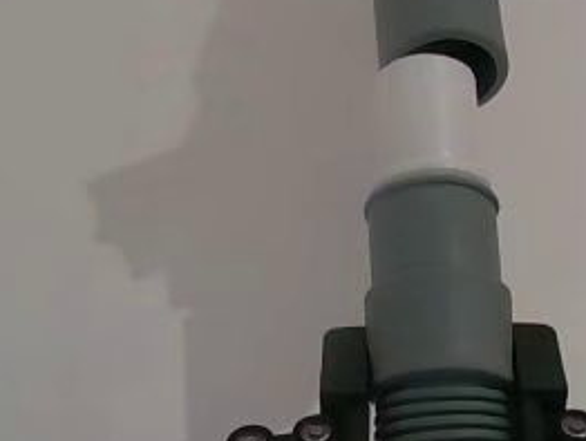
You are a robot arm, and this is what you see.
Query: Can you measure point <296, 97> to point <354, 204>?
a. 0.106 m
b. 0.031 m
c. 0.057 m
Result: c.
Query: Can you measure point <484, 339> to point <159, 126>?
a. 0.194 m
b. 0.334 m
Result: a.
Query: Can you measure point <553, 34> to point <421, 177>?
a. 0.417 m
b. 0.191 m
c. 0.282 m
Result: b.
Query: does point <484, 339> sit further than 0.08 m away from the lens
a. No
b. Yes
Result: b.
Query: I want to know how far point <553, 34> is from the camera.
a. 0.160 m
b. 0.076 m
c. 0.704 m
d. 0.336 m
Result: d.
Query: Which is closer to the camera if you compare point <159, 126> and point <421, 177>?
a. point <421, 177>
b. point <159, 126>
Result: a.
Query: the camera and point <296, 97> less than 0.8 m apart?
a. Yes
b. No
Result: a.
